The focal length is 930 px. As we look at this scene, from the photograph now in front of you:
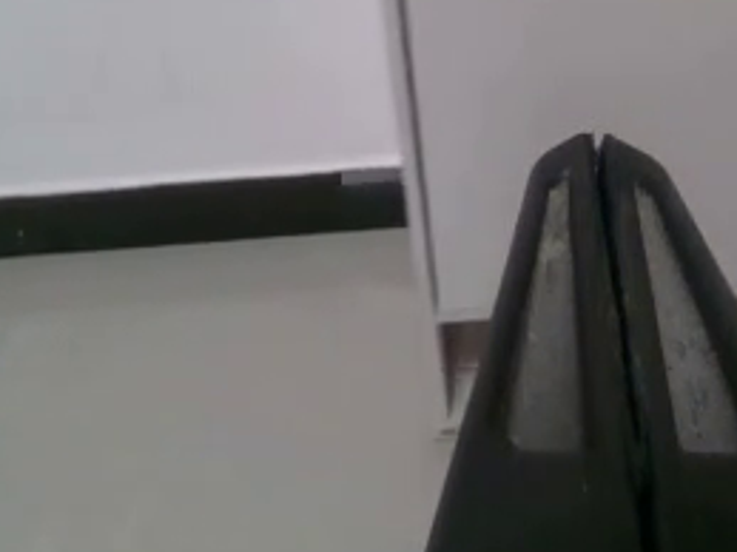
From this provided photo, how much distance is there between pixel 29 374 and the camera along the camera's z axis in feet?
2.59

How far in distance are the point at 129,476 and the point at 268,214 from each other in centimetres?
24.0

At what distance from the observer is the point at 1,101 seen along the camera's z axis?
76.9cm

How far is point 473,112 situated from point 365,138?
11.53 inches

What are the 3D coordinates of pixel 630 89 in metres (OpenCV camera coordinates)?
(0.139, -0.100, 0.480)

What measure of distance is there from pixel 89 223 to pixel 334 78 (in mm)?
248

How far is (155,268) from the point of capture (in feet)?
2.77

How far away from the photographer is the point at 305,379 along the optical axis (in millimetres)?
748

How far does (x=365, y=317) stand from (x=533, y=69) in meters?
0.35

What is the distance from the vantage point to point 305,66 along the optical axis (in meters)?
0.74

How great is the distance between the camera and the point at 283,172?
0.80 metres

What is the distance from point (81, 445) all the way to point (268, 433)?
0.452 feet

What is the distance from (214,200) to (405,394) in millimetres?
237

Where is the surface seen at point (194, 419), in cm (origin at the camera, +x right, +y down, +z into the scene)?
(-12.7, 10.6, 73.9)

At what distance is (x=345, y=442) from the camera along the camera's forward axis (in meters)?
0.71

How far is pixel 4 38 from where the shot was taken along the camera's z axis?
734 millimetres

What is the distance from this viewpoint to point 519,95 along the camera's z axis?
48.3cm

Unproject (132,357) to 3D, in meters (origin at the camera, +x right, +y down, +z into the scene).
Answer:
(-0.184, 0.062, 0.785)
